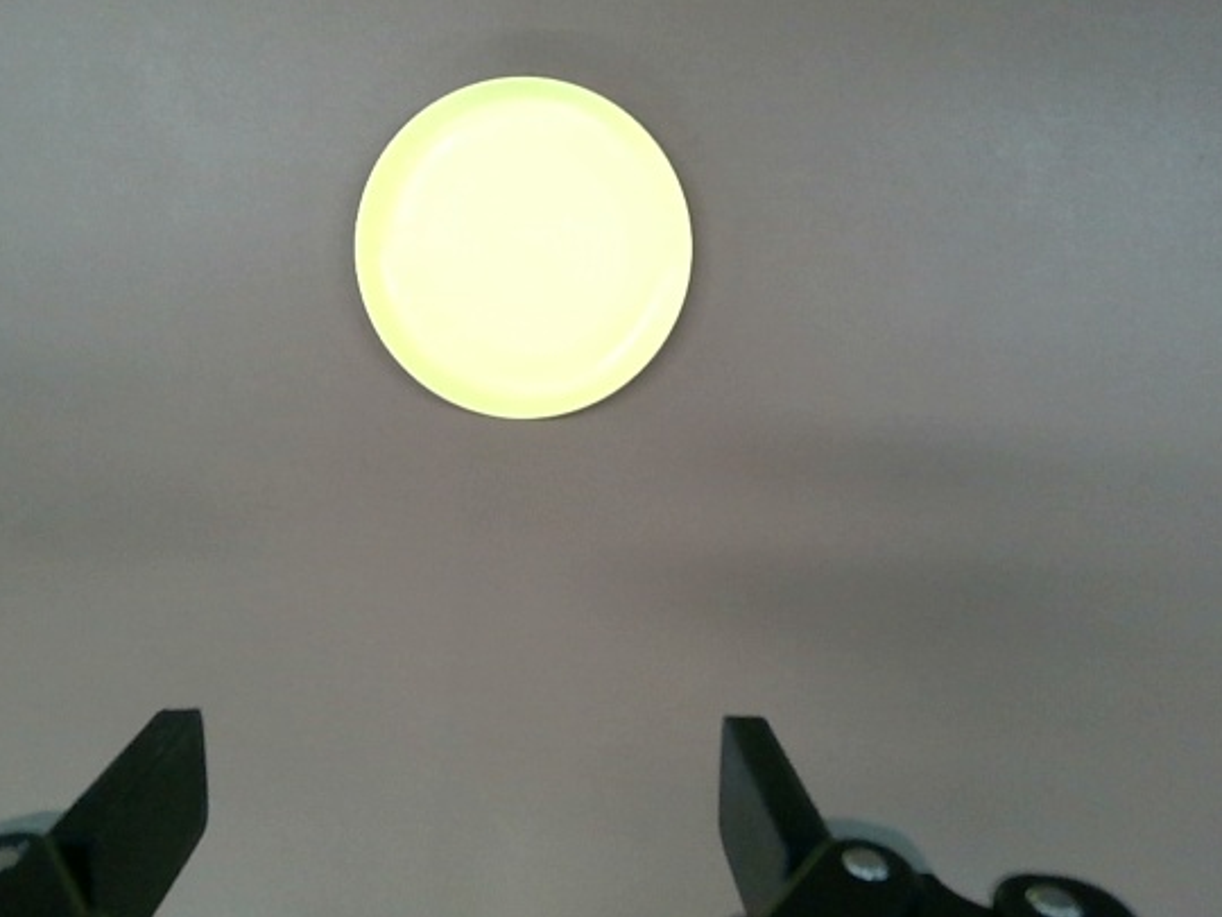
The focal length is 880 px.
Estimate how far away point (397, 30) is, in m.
0.483
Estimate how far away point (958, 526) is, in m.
0.516
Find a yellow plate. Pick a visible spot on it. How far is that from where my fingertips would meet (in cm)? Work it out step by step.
Where the fingertips would meet: pixel (473, 734), depth: about 16.4 cm
Yellow plate: pixel (521, 232), depth: about 49.7 cm
Ahead = object depth - fingertip depth = 49.7 - 16.4 = 33.3 cm
Right of the fingertips: about 0.6 cm
Down from the fingertips: about -16.4 cm
Straight-line distance = sqrt(ahead^2 + right^2 + down^2) = sqrt(33.3^2 + 0.6^2 + (-16.4)^2) = 37.1 cm
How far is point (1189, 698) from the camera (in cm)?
52.6
